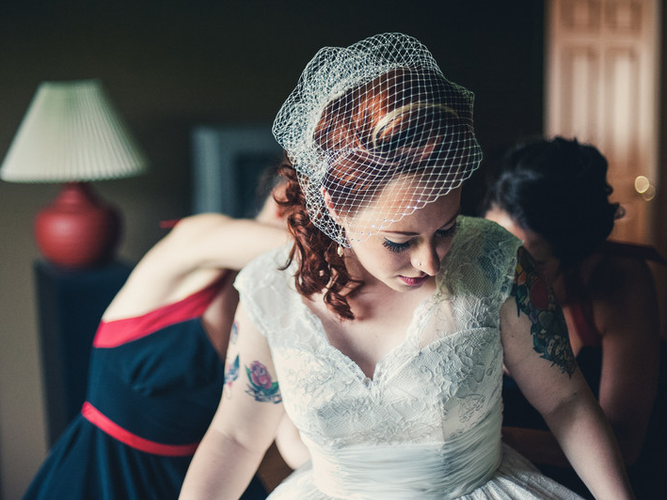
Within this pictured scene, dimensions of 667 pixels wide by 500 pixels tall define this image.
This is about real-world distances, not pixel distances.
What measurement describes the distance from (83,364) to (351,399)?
184 cm

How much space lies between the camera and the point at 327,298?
126cm

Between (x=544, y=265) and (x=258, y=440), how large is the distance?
0.74 meters

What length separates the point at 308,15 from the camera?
11.6 feet

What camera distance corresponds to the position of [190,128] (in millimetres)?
3427

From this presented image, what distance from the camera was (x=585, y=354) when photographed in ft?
5.62

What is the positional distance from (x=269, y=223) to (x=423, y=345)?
0.68 m

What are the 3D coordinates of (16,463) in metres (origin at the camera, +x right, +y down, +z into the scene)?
(-1.41, 0.95, 3.35)

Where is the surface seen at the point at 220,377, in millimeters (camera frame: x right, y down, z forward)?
(-290, 328, 1930)

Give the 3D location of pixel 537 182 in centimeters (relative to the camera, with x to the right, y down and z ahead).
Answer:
(45, -15, 164)

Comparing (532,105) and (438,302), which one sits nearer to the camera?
(438,302)

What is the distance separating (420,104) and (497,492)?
0.68 meters

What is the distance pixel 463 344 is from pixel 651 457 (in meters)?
0.71

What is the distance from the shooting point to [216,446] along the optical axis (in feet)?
4.41

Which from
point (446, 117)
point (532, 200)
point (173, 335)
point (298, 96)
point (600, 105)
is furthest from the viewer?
point (600, 105)

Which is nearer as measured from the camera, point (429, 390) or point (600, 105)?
point (429, 390)

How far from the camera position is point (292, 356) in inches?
50.5

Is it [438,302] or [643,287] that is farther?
[643,287]

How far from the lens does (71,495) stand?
1874 mm

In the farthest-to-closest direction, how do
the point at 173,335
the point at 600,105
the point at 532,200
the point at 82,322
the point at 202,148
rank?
the point at 600,105
the point at 202,148
the point at 82,322
the point at 173,335
the point at 532,200

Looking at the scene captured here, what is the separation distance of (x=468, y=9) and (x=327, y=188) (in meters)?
3.00

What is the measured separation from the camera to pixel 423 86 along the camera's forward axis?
1.11 m

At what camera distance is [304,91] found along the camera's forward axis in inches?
48.9
